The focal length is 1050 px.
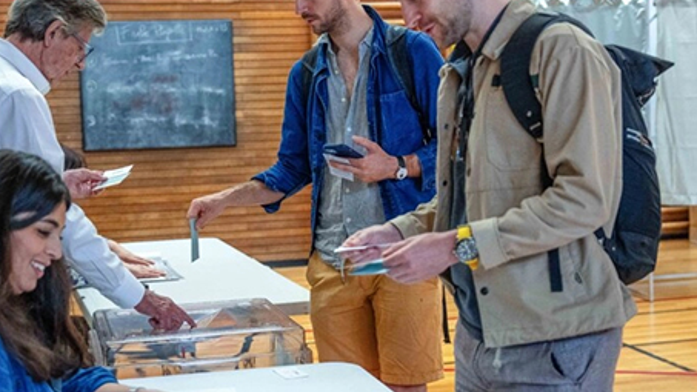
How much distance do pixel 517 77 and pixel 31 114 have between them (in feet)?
4.24

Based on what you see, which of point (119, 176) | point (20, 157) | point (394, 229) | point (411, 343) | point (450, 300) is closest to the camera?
point (20, 157)

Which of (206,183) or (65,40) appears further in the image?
(206,183)

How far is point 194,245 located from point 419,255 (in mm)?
1876

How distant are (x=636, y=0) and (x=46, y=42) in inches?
204

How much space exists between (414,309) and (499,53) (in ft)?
3.55

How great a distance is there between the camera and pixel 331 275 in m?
2.80

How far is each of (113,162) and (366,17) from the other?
537cm

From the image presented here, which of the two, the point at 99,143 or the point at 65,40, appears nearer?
the point at 65,40

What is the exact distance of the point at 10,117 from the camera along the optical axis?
8.26ft

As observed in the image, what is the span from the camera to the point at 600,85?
5.59 feet

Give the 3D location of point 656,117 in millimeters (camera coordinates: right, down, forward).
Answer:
(2072, -530, 7135)

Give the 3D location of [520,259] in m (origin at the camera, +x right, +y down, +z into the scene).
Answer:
(0.29, 0.11, 1.78)

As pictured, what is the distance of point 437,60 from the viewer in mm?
2766

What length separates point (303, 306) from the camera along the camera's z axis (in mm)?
3010

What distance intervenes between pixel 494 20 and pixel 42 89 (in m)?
1.42

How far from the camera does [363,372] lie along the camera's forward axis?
221 cm

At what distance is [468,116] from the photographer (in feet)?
6.27

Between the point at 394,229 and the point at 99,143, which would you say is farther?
the point at 99,143

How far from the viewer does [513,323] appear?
1.77 metres

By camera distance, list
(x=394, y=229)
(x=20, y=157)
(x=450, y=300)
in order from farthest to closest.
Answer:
(x=450, y=300) > (x=394, y=229) > (x=20, y=157)

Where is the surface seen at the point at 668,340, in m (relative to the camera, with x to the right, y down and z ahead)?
(1.73, 0.78, 5.75)

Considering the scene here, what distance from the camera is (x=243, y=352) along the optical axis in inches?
101
